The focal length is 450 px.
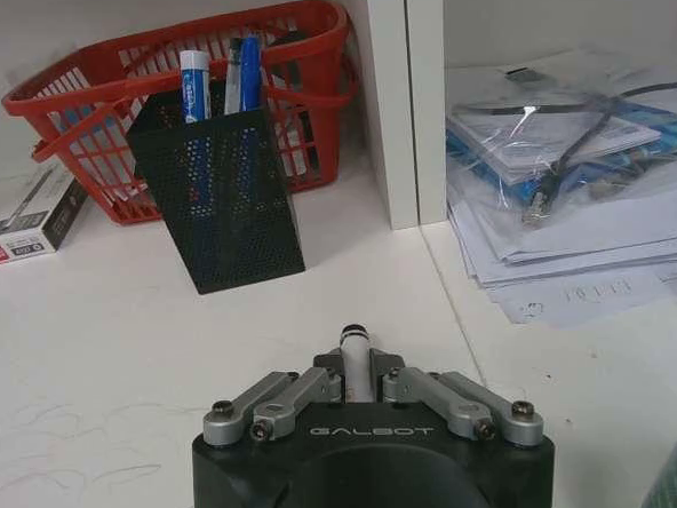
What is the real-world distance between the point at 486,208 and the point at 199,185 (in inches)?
6.83

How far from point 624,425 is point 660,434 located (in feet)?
0.039

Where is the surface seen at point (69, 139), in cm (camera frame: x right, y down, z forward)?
(-18.4, -7.9, 30.4)

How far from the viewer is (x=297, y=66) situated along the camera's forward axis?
0.301m

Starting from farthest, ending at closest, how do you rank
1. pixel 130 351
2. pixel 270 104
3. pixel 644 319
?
pixel 270 104, pixel 130 351, pixel 644 319

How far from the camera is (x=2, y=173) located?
1.635 ft

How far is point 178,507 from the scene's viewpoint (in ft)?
0.598

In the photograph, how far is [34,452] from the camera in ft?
0.703

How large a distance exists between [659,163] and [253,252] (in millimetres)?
266

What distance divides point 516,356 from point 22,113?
0.337m

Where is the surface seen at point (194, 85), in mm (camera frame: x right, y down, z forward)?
(-83, -98, 259)

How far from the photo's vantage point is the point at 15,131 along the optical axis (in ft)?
1.547

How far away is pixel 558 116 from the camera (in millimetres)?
283

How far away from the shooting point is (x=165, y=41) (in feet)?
1.390

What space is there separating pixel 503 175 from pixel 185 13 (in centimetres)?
33.3

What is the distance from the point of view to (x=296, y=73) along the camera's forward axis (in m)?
0.309

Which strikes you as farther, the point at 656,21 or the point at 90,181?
the point at 656,21

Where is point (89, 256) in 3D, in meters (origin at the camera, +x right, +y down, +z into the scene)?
(-0.195, 0.002, 0.347)

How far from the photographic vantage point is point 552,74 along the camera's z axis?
0.404 meters

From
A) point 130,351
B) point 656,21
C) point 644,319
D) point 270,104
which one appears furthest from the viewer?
point 656,21

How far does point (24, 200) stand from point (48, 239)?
0.071 m

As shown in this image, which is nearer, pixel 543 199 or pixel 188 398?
pixel 188 398

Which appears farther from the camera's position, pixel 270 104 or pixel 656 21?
pixel 656 21
